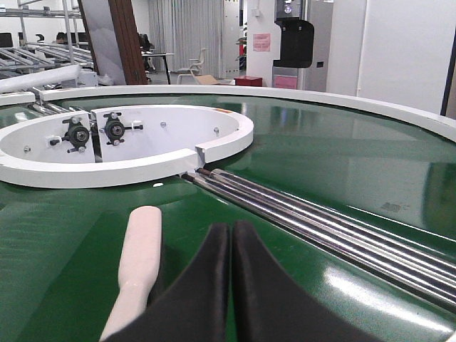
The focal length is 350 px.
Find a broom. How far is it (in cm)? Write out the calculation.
Position in the image: (140, 256)
Opposite edges: (117, 271), (156, 280)
Size in the image = √((156 - 117)² + (280 - 271)²) = 40 px
True size ≈ 3.7 cm
Distance = focal length · true size / size in the image = 350 · 3.7 / 40 = 32.4 cm
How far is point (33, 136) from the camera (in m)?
0.912
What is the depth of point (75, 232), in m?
0.480
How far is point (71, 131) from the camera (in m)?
1.006
